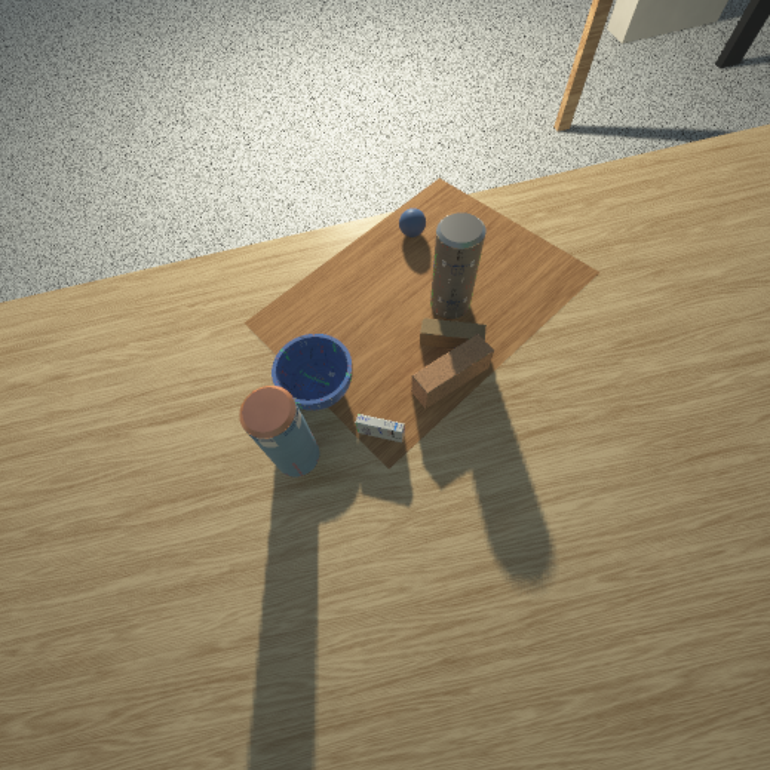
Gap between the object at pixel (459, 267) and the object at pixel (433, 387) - 5.4 cm
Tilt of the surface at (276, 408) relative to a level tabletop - 0°
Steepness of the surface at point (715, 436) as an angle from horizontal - 0°
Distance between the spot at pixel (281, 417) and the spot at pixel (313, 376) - 17.4 cm
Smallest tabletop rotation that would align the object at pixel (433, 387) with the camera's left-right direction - 35°
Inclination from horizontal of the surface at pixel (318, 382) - 0°
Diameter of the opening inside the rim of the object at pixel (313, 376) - 8.5 cm
